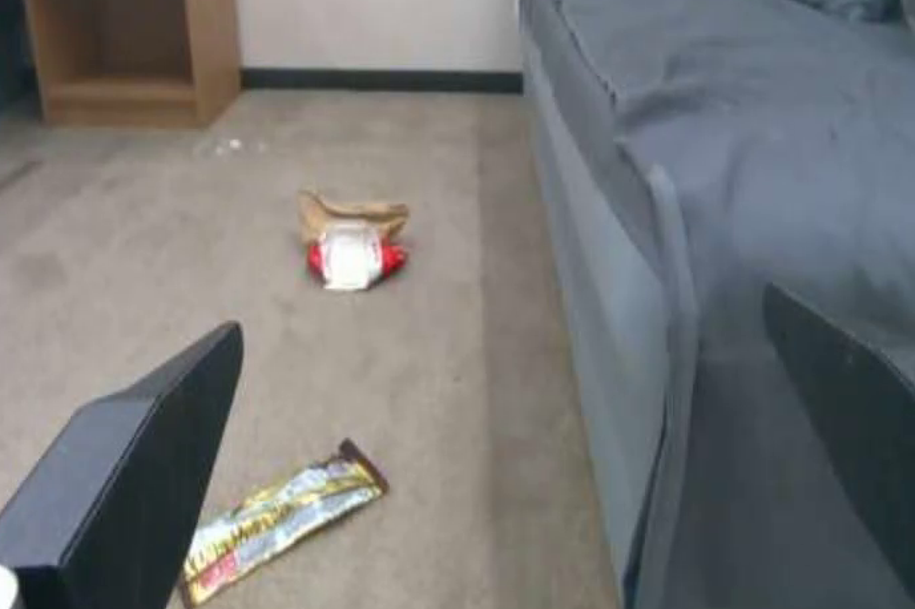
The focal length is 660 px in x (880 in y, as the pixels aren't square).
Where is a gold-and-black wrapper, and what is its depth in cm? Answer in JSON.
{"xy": [277, 519], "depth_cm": 62.9}
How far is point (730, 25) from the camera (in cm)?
87.1
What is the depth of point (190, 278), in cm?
103.2
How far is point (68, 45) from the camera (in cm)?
166.4
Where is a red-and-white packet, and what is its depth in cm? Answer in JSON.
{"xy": [353, 258], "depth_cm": 102.1}
